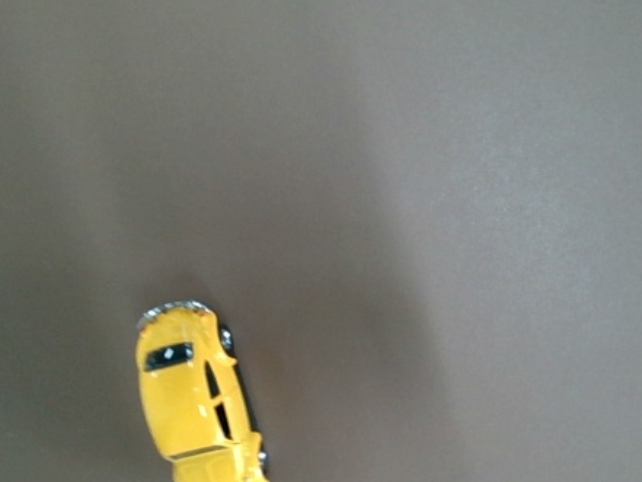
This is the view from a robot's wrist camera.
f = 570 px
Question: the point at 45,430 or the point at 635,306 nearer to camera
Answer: Closer: the point at 635,306

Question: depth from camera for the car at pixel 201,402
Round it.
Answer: It's about 27 cm away.

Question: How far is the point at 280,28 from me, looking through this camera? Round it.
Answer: The depth is 29 cm.

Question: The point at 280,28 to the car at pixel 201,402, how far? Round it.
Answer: About 19 cm apart.

